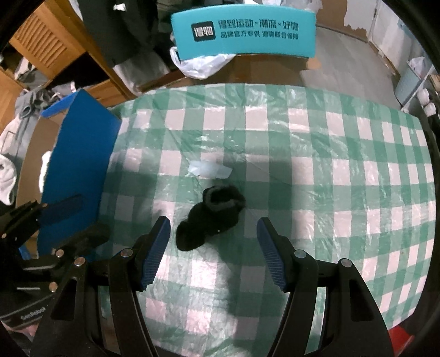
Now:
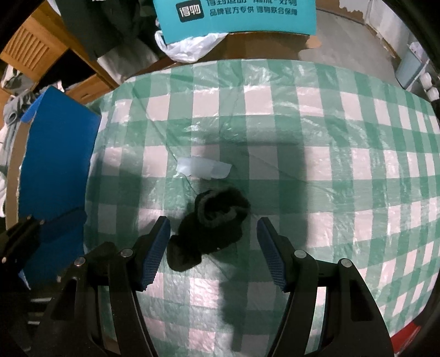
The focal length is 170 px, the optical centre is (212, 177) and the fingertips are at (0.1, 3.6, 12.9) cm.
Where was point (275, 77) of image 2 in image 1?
[271, 100]
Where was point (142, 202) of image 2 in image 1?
[157, 195]
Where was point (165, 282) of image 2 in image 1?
[171, 264]
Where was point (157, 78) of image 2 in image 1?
[175, 94]
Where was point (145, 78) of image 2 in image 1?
[164, 93]
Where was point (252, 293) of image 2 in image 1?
[244, 276]
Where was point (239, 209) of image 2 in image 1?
[237, 202]
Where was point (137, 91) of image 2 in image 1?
[157, 104]
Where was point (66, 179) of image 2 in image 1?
[88, 172]
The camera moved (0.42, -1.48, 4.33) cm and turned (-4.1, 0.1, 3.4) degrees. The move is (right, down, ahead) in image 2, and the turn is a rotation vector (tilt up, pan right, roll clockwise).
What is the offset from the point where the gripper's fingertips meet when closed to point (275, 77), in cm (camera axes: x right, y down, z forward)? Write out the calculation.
Same point in image 1: (271, 100)
Lens distortion: too large to triangulate
Estimated depth ≈ 15.5 cm
Right of the camera ≈ 6.9 cm
Down from the camera ≈ -11.0 cm
From the fingertips = (right, down, depth) - fingertips = (6.9, -11.0, 15.5) - (0.1, 3.6, 12.9) = (6.8, -14.6, 2.6) cm
Is that point where the fingertips would close? no
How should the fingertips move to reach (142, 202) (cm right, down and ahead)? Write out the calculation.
Same point in image 1: (157, 195)
Lens distortion: too large to triangulate
Estimated depth ≈ 16.9 cm
Right of the camera ≈ -7.5 cm
Down from the camera ≈ 2.7 cm
From the fingertips = (right, down, depth) - fingertips = (-7.5, 2.7, 16.9) - (0.1, 3.6, 12.9) = (-7.6, -0.9, 4.0) cm
Is that point where the fingertips would close? no
